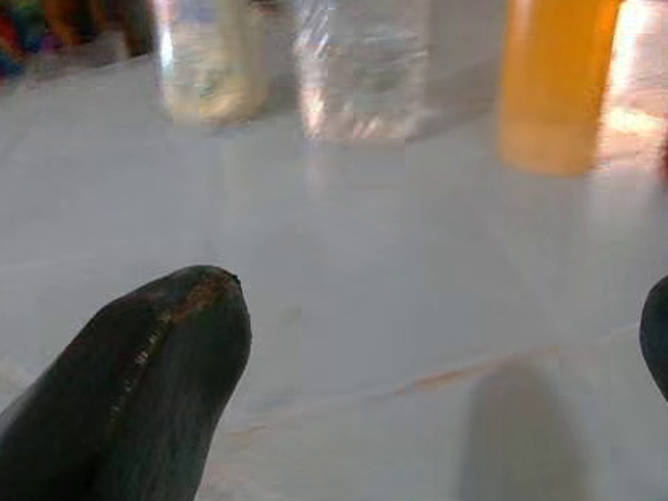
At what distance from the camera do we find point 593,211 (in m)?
0.277

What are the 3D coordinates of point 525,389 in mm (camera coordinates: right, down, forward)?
(55, 40, 182)

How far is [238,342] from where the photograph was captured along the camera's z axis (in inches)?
3.97

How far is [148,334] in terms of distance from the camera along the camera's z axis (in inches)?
2.94

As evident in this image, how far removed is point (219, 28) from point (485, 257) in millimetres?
198

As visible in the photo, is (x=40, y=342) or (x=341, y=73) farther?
(x=341, y=73)

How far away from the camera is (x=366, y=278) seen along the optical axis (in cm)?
23.7

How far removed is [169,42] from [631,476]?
31.4 centimetres

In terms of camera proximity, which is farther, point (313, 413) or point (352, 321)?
point (352, 321)

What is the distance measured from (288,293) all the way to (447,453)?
8.9cm

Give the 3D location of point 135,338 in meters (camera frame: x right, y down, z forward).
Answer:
(-0.022, 0.010, 0.074)

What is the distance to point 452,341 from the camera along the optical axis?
0.667 ft

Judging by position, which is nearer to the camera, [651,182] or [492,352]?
[492,352]

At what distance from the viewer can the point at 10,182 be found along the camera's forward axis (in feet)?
1.068

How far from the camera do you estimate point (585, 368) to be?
0.617 ft

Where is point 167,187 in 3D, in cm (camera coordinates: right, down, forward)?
(-7.6, -2.9, 31.3)

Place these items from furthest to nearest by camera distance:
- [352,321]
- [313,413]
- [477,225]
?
[477,225] > [352,321] > [313,413]

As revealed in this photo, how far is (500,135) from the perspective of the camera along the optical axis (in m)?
0.322

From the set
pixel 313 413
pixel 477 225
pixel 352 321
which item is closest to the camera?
pixel 313 413

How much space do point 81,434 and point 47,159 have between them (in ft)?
1.037

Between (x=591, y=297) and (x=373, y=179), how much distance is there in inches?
5.02

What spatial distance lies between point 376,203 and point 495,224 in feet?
0.177

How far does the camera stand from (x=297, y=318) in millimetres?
217
